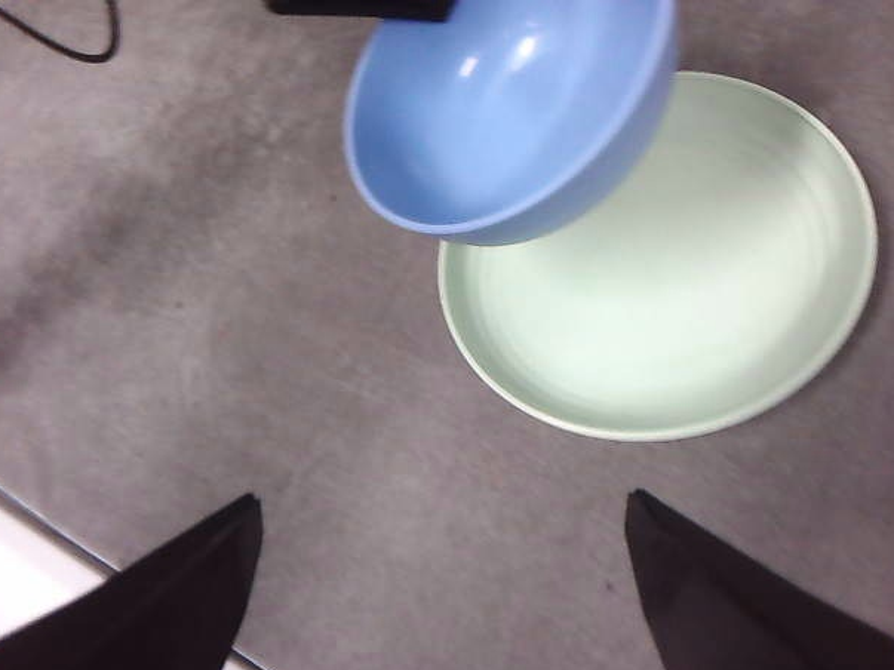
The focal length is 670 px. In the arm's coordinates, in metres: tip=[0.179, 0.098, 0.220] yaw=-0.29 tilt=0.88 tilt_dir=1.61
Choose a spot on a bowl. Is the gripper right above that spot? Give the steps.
Bowl: pixel (498, 110)
Where the gripper would land: (605, 608)
Gap right in the image ≈ -0.014 m
Gap up in the image ≈ 0.202 m
Image right, in the arm's axes = (cos(yaw), sin(yaw)) = (cos(-0.29), sin(-0.29)) = (0.958, -0.286)
Image up, in the arm's axes = (-sin(yaw), cos(yaw)) = (0.286, 0.958)
Move = gap right * image right + gap up * image up = -0.014 * (0.958, -0.286) + 0.202 * (0.286, 0.958) = (0.044, 0.198) m
Target = tip + move = (0.179, 0.098) + (0.044, 0.198) = (0.223, 0.296) m
Distance to move = sqrt(0.044^2 + 0.198^2) = 0.203 m
Lined up (within 0.02 m)? 0.203 >= 0.02, so no
